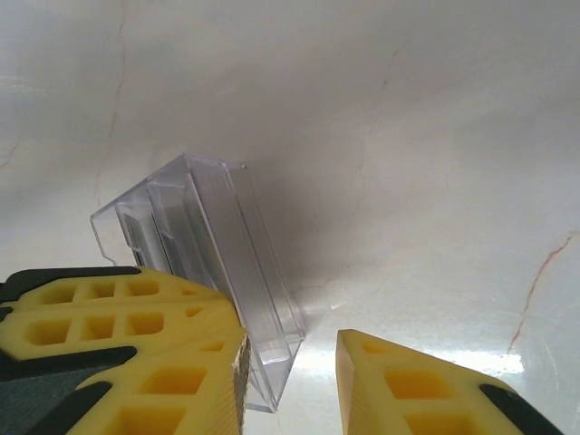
### checking depth order, pixel 333,401 or pixel 444,256 nearer the camera? Tell me briefly.
From the camera's viewpoint, the closer of pixel 333,401 and pixel 444,256 is pixel 444,256.

### Depth to pixel 377,15, please. A rough figure will do. Tell me briefly.
The camera sees pixel 377,15 at a depth of 15 centimetres.

### I need to know which of pixel 54,349 and pixel 244,98 is farther from the camera. Tell me briefly.
Seen from the camera, of pixel 54,349 and pixel 244,98 the further one is pixel 244,98.

### is pixel 405,371 nearer to camera compared to pixel 367,285
Yes.

